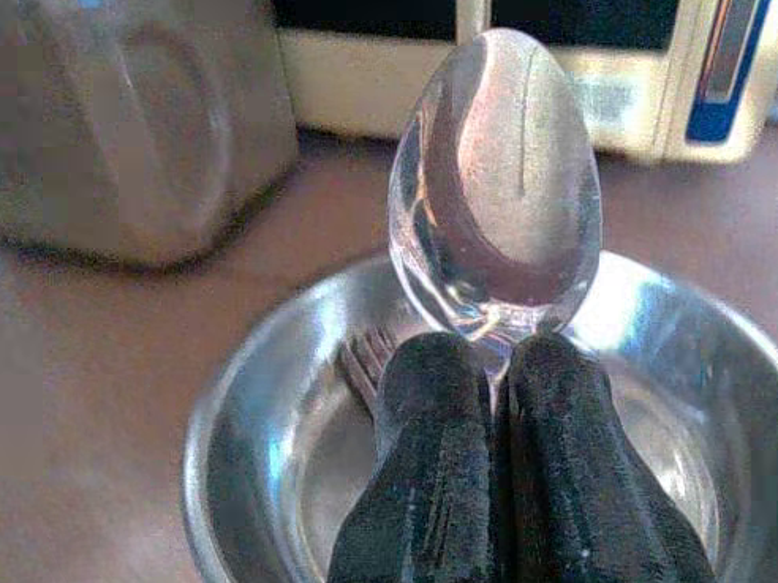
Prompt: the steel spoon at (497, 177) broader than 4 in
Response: no

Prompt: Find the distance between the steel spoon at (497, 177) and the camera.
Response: 4.9 in

